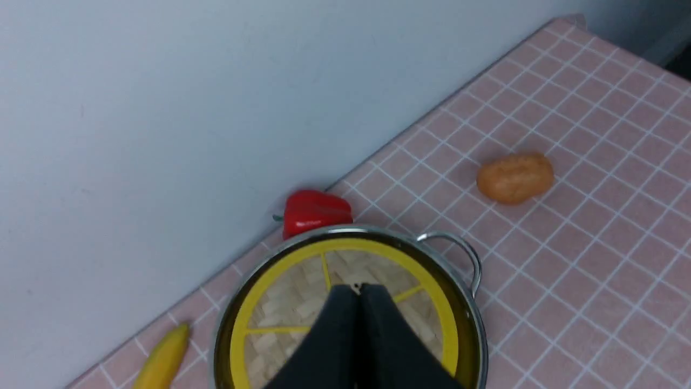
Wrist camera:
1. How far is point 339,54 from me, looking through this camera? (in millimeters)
Maybe 492 millimetres.
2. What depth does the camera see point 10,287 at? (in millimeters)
About 429 millimetres.
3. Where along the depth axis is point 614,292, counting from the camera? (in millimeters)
It's roughly 543 millimetres from the lens.
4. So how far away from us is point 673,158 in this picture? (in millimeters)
Depth: 631 millimetres.
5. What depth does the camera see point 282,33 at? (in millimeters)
Point 282,33 sits about 429 millimetres away.
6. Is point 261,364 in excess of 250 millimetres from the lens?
Yes.
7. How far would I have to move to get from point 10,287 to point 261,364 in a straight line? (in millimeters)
Around 230 millimetres, point to point.
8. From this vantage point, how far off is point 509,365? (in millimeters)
Maybe 509 millimetres.
